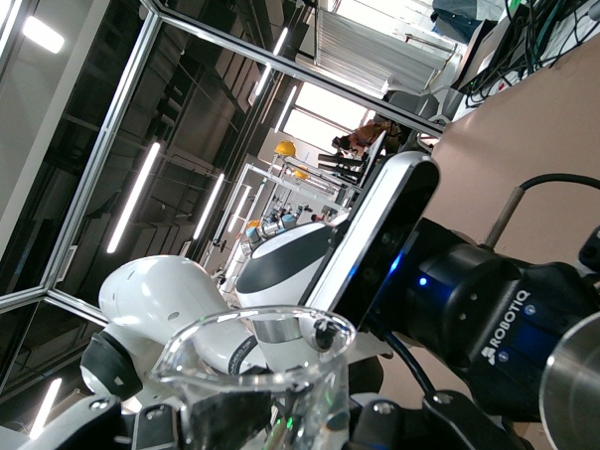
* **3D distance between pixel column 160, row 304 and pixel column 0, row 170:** 107.3 inches
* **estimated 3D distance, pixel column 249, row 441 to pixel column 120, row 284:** 16.6 inches
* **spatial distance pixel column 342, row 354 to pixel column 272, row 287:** 7.1 inches
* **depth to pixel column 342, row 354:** 4.6 inches
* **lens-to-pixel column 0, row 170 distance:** 97.4 inches
